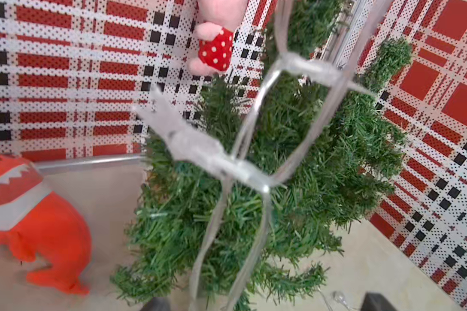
1. Would at least one of these be false in the camera view: 'the tree is right of the gripper', 'the gripper is left of the tree'?
No
2. To tow the tree toward the nearer side edge of the picture, do you pull it left?
No
